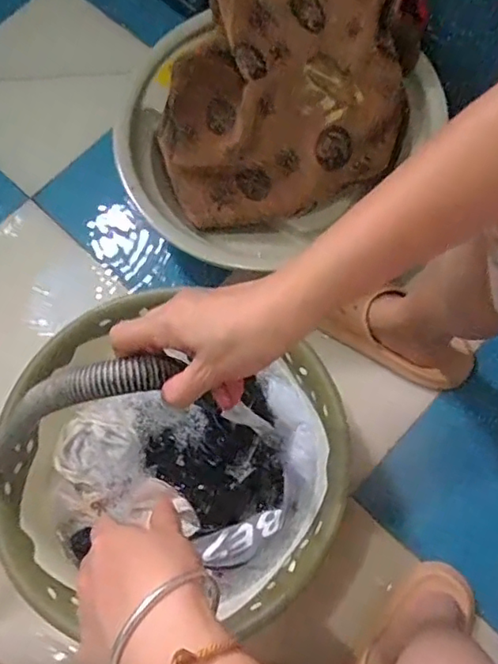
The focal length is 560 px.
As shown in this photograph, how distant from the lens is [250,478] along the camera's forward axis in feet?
2.120

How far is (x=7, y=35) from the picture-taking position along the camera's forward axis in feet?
3.260

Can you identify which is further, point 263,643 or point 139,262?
point 139,262

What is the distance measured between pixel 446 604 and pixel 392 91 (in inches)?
24.74

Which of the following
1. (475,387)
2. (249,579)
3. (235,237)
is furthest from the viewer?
(235,237)

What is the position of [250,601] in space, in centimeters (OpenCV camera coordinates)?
(0.2, 27.2, 57.1)

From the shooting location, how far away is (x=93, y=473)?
0.668 meters

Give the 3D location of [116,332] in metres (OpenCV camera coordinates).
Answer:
(-0.082, 0.000, 0.357)

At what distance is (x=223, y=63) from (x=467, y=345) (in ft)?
1.661

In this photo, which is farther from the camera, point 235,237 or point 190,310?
point 235,237

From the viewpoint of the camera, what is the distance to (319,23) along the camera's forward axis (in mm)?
729

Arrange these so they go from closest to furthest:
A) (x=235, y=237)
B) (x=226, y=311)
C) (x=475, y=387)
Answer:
(x=226, y=311) < (x=475, y=387) < (x=235, y=237)

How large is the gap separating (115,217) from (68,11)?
43.8cm

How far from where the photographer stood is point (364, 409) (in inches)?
28.83

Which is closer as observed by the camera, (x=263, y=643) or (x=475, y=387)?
(x=263, y=643)

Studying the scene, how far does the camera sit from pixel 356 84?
2.387 ft

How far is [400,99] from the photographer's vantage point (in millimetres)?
738

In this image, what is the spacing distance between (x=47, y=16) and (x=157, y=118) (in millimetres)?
386

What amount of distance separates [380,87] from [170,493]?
0.575 m

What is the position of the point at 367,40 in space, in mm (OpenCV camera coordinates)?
(151, -366, 697)

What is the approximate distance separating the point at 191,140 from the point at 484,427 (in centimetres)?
55.2

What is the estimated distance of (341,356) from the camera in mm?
739

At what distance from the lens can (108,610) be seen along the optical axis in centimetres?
28.8
